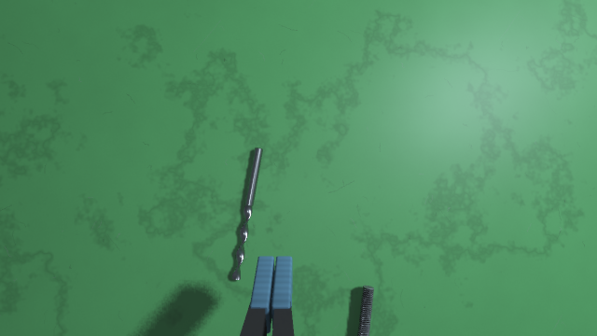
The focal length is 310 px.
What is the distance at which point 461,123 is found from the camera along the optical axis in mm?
178

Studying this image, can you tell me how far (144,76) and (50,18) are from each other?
5.8 cm

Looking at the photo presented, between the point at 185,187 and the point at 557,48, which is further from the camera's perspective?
the point at 557,48

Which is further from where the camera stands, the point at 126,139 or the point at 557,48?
the point at 557,48

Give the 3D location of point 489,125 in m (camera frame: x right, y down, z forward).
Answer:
(0.109, -0.024, 0.179)

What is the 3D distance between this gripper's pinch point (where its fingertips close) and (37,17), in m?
0.18

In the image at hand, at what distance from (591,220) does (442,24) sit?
0.14 meters

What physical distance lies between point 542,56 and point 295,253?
7.26 inches

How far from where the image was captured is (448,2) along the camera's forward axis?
0.18 m

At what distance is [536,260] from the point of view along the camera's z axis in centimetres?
17.4

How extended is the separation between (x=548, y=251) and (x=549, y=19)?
0.447 ft

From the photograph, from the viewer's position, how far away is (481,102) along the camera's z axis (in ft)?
0.59

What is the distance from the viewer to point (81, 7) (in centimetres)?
16.9

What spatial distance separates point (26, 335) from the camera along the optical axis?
0.15 meters

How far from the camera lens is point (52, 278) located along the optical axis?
0.16m

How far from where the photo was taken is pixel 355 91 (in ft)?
0.58

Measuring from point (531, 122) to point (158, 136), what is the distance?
210mm

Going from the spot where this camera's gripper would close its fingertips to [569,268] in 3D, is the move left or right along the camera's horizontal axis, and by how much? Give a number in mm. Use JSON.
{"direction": "right", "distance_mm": 161}

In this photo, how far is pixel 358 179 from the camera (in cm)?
17.1

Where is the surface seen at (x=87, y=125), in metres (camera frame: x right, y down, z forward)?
(-0.110, -0.022, 0.164)

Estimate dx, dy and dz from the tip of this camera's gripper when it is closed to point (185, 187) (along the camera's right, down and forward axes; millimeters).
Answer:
(-51, -29, 43)

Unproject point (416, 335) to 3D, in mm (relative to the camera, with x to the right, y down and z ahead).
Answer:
(63, 89, 166)

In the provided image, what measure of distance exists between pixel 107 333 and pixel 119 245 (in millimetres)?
43
